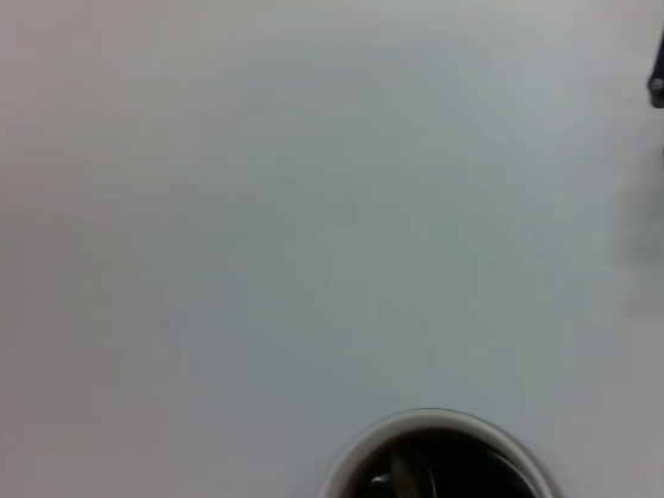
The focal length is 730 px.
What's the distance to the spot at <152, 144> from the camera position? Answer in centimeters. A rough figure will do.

Depth: 42 centimeters.

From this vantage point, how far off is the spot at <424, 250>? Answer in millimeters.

The depth is 361 millimeters.

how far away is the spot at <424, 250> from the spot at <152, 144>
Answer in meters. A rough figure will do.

They're about 0.17 meters apart.

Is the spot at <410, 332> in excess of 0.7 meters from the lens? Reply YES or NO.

NO

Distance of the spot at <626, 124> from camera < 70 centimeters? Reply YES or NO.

YES

